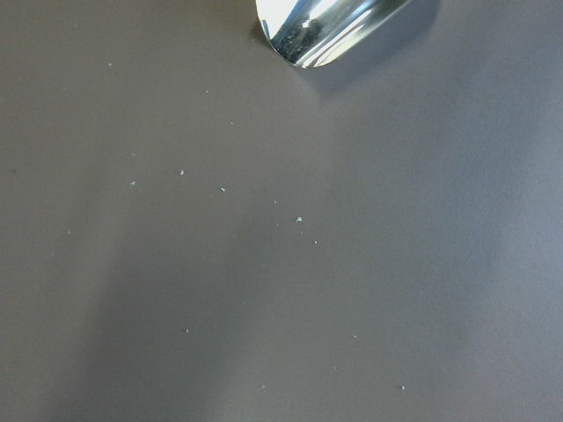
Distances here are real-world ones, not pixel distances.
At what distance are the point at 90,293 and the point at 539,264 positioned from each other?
0.285 metres

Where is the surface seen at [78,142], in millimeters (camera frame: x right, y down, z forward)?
(-133, -44, 265)

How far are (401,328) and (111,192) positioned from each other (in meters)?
0.204

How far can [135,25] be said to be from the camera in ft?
0.880

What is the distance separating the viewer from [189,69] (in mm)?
266

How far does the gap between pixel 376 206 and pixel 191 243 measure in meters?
0.120

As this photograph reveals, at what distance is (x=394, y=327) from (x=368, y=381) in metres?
0.037

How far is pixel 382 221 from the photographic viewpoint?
258 millimetres

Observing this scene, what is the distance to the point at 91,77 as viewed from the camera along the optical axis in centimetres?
26.7

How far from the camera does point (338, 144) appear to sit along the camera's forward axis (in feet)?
0.857

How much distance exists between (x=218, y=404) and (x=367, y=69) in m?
0.234

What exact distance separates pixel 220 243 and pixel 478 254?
16.4 centimetres

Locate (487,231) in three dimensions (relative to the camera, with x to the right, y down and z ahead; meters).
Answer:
(0.129, 0.014, 0.256)

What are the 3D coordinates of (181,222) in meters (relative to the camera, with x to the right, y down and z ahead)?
(-0.065, 0.008, 0.261)

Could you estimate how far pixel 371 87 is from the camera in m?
0.263

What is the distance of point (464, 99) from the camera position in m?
0.261

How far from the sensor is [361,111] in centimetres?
26.2

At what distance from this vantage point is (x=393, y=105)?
262mm
